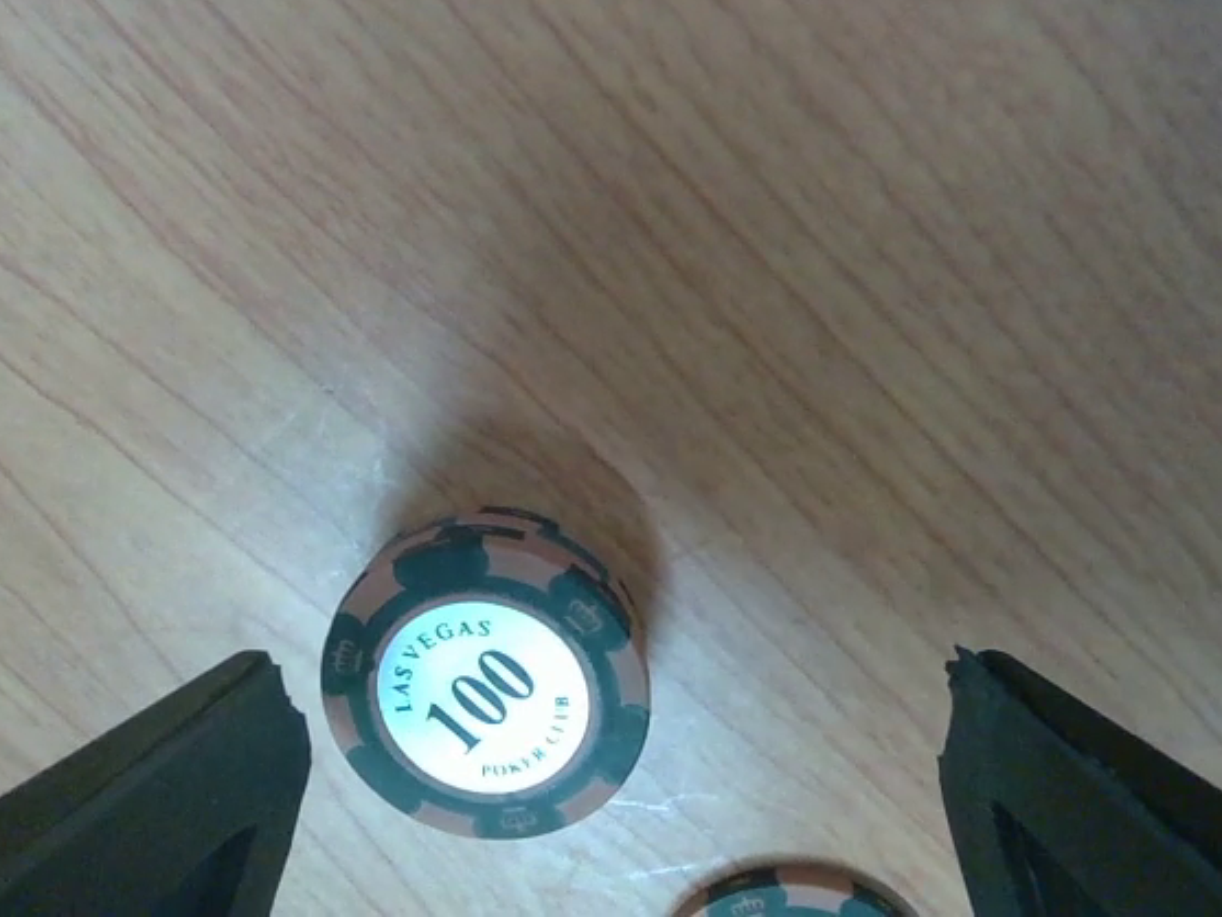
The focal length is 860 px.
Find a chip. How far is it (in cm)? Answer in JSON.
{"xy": [483, 665], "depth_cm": 10.1}
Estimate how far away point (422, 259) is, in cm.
10.4
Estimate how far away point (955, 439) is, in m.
0.103
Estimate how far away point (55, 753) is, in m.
0.125
